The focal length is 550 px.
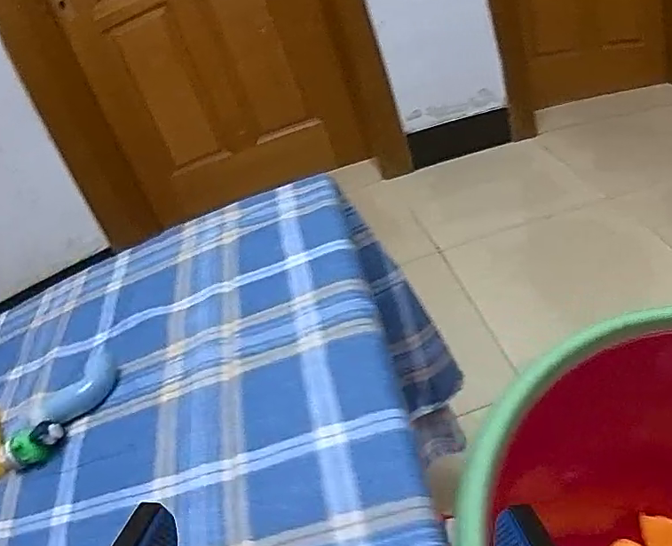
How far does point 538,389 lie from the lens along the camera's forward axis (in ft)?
0.78

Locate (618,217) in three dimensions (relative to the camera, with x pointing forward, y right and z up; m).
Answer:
(1.224, 0.689, 0.161)

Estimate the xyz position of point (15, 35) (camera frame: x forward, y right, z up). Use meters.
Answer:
(1.256, -0.885, 0.710)

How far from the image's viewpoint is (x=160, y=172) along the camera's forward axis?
1794 millimetres

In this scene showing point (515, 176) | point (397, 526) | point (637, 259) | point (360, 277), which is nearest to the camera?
point (397, 526)

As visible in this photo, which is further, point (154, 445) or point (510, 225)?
point (510, 225)

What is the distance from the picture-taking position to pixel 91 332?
373mm

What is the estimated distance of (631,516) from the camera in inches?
13.09

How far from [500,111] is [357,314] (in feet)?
5.03

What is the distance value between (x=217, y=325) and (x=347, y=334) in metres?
0.09

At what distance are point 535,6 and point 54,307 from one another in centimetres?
181.2

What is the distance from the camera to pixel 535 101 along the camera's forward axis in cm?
183.9

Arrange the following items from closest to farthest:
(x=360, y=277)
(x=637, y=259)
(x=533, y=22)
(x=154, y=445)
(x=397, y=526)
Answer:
(x=397, y=526)
(x=154, y=445)
(x=360, y=277)
(x=637, y=259)
(x=533, y=22)

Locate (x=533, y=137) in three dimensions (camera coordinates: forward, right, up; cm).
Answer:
(169.2, 64.1, 46.5)

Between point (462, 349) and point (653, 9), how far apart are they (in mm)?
1704

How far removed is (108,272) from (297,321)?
0.23m

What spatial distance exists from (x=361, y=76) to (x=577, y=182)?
0.67m

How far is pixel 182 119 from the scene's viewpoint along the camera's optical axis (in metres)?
1.72

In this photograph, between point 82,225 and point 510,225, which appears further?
point 82,225

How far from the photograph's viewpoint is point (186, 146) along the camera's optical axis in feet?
5.80

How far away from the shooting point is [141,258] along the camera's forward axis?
0.44 metres

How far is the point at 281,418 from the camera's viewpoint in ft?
0.81

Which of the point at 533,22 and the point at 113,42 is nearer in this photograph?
the point at 113,42
